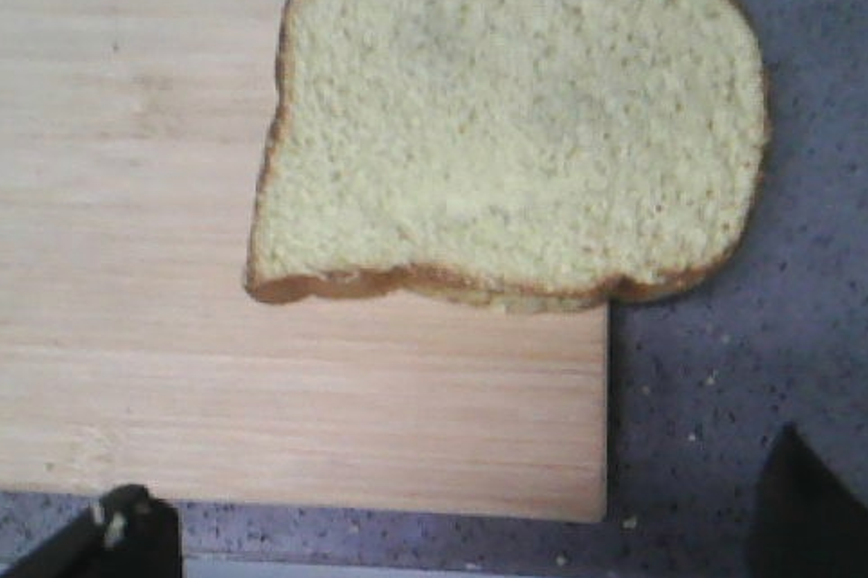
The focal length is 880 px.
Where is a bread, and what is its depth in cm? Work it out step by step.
Location: (515, 126)
Edges: (274, 117), (764, 142)
Span in the image = sqrt((764 - 274)^2 + (142 - 117)^2) = 491 px
Actual span: about 13.8 cm
Depth = focal length * actual span / span in the image = 880 * 13.8 / 491 = 24.7 cm
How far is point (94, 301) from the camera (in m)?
0.26
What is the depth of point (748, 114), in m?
0.25
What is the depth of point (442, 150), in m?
0.25
